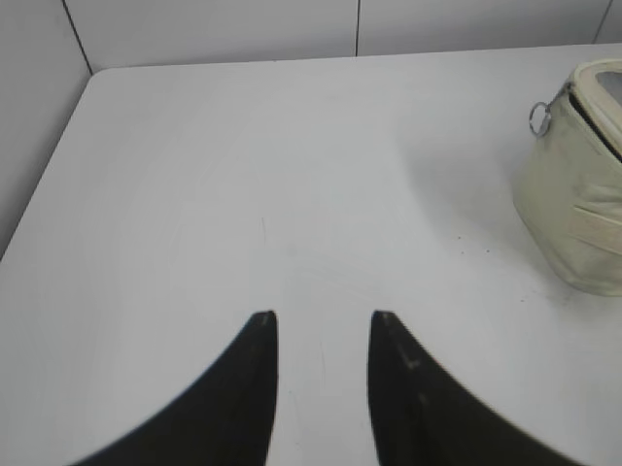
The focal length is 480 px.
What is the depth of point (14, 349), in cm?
40.5
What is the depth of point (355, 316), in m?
0.414
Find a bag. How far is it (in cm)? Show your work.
Position in the image: (569, 186)
Opposite edges: (568, 80), (568, 282)
Size in the image = 282 − 80 = 202 px
Real size ≈ 17.5 cm
Distance = focal length × real size / size in the image = 480 × 17.5 / 202 = 41.6 cm
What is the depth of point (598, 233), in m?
0.387
